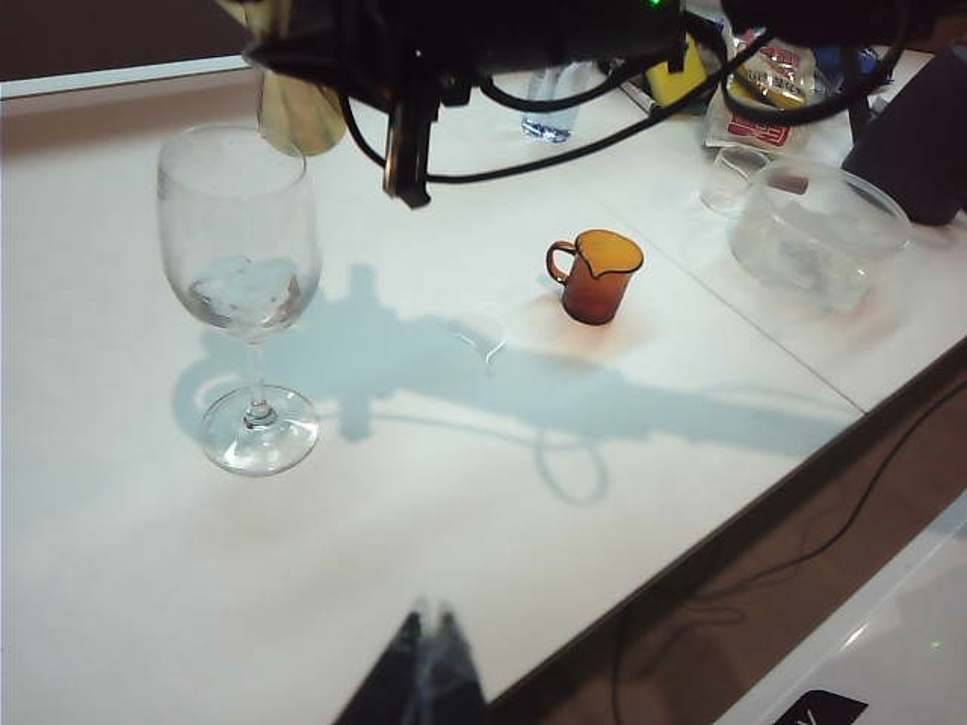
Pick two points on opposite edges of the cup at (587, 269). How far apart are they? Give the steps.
Real size ≈ 7.7 cm
Edge pixels: (565, 310), (609, 232)
Size in pixels = √((609 - 565)² + (310 - 232)²) = 90 px
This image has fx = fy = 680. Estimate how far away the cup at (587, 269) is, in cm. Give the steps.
Depth = focal length · real size / size in pixels = 680 · 7.7 / 90 = 58.2 cm
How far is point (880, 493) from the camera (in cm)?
142.4
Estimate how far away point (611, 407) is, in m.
0.533
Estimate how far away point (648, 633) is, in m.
1.118
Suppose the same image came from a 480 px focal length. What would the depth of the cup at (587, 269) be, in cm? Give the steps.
Depth = focal length · real size / size in pixels = 480 · 7.7 / 90 = 41.1 cm
